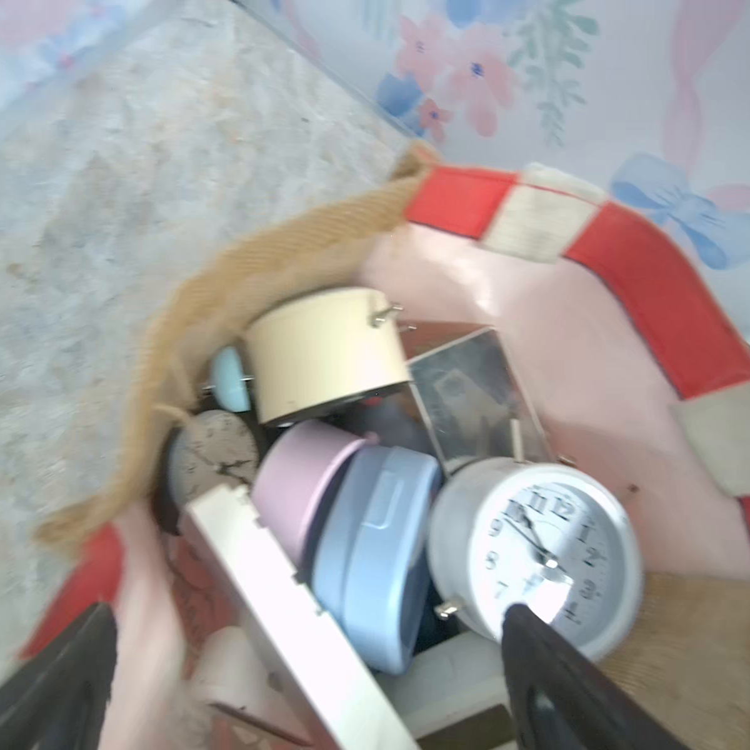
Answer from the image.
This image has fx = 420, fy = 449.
How far must the jaws travel forward to reach the level of the white round alarm clock @ (538, 550)? Reply in plain English.
0.08 m ahead.
distance left right from fingers to the white round alarm clock @ (538, 550)? Reply in plain English.
0.10 m to the right, roughly.
